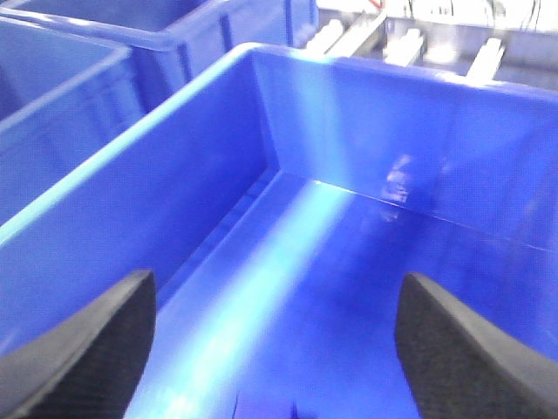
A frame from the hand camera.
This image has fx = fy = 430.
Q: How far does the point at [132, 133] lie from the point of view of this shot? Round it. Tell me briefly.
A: The z-distance from the camera to the point at [132, 133] is 38 centimetres.
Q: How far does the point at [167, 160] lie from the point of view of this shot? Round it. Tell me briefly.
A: The z-distance from the camera to the point at [167, 160] is 42 centimetres.
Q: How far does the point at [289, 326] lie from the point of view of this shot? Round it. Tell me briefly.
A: The z-distance from the camera to the point at [289, 326] is 42 centimetres.
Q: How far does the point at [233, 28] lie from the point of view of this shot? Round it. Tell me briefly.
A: The z-distance from the camera to the point at [233, 28] is 64 centimetres.
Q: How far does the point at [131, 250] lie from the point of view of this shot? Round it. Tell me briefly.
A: The z-distance from the camera to the point at [131, 250] is 41 centimetres.
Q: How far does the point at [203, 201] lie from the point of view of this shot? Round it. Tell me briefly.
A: The z-distance from the camera to the point at [203, 201] is 48 centimetres.
